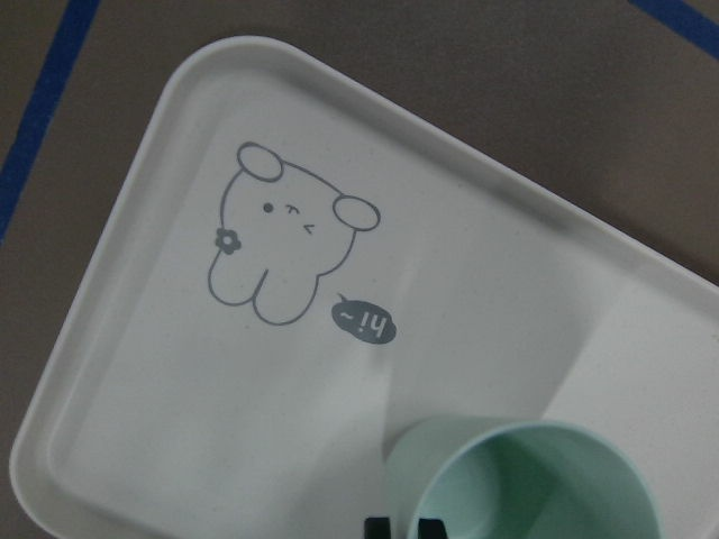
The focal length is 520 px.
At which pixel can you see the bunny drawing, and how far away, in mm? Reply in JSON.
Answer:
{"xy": [281, 247], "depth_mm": 207}

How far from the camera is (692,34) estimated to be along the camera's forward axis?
7.73 inches

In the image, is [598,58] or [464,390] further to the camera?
[464,390]

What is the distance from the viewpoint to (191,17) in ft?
0.617

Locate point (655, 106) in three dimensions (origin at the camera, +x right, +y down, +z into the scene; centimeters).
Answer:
(11.6, -6.3, 20.2)

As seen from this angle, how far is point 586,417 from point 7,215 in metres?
0.256

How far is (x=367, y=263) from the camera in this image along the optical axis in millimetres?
210

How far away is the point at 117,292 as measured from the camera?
206 millimetres

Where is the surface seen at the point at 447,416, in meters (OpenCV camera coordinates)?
(0.039, 0.065, 0.227)

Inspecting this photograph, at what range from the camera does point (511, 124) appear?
0.201 meters

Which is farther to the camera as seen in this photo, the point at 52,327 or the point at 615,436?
the point at 615,436

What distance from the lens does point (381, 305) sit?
0.703 feet

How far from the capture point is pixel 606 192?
0.209 metres

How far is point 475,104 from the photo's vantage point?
0.654ft

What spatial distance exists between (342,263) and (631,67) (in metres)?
0.135

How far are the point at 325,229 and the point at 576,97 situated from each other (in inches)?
4.34

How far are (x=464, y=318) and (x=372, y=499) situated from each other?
0.094 metres
